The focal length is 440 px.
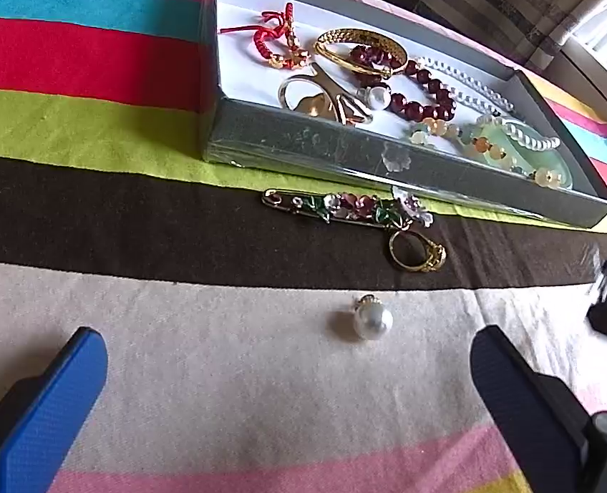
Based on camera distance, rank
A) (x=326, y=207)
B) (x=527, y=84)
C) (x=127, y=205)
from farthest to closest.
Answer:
(x=527, y=84)
(x=326, y=207)
(x=127, y=205)

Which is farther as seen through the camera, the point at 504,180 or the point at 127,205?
the point at 504,180

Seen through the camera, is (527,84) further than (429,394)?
Yes

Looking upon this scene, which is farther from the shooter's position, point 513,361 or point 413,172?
point 413,172

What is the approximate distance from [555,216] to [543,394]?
206mm

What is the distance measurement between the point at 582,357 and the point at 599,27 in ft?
2.49

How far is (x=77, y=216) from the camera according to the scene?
134 millimetres

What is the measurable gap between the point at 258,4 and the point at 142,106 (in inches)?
5.48

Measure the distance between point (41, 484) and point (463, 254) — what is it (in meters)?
0.19

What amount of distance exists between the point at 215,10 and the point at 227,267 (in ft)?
0.43

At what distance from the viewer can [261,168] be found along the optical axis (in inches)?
6.96

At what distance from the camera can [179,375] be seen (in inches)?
4.71

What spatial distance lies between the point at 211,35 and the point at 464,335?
0.17 m

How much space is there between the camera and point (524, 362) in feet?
0.30

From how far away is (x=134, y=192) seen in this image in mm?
150

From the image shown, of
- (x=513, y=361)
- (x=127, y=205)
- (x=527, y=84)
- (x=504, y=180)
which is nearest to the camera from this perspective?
(x=513, y=361)

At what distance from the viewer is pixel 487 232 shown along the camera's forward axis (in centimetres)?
22.0

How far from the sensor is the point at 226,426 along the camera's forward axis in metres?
0.12

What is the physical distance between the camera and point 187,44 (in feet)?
0.72

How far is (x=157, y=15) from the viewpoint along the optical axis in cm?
22.9

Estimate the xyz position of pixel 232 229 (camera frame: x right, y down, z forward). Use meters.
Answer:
(-0.025, -0.006, 0.157)

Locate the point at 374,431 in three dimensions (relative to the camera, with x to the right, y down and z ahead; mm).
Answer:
(23, 59, 132)

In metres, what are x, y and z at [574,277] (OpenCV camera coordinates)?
(0.165, 0.022, 0.232)
